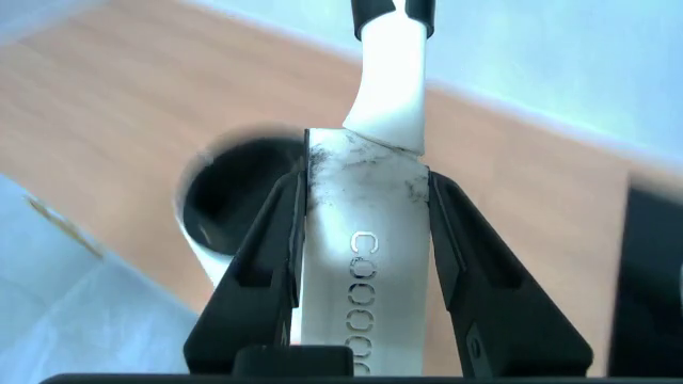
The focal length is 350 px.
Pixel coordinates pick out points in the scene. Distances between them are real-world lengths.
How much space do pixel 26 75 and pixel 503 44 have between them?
40.71 inches

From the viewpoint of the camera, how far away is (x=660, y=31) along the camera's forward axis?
0.452 metres

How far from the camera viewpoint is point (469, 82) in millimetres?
648

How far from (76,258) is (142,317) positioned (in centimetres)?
30.1

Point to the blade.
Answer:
(365, 245)

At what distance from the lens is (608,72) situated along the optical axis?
1.682ft

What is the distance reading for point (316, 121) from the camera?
2.237ft

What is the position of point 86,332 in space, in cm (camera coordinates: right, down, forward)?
(-90.3, 50.1, 122.4)

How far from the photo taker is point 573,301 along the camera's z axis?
452 mm

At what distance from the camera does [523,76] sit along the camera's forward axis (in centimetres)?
58.4

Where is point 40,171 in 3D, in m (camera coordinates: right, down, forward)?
(-0.528, -0.037, 0.604)

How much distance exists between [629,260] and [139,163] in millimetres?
794

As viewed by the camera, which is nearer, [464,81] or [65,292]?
[464,81]

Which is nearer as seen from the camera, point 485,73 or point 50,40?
point 485,73

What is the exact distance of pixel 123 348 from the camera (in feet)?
3.887

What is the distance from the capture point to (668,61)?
0.467m

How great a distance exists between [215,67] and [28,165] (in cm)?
41.4

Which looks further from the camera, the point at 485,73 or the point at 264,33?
the point at 264,33
